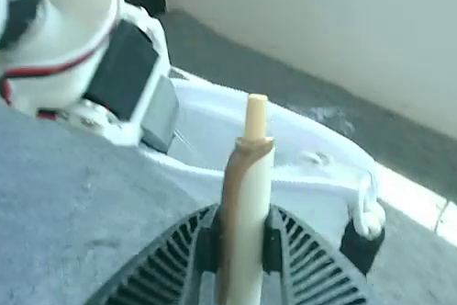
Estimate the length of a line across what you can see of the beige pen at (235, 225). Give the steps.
True size ≈ 1.2 cm
Edges: (221, 224), (263, 227)
Size in the image = √((263 - 221)² + (227 - 224)²) = 42 px
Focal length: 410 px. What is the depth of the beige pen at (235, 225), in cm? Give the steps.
Distance from the camera = focal length · true size / size in the image = 410 · 1.2 / 42 = 11.7 cm
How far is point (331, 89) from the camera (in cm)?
56.4
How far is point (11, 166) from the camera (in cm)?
42.9
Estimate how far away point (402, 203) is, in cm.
40.5
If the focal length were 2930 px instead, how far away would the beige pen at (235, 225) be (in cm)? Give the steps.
Distance from the camera = focal length · true size / size in the image = 2930 · 1.2 / 42 = 83.7 cm
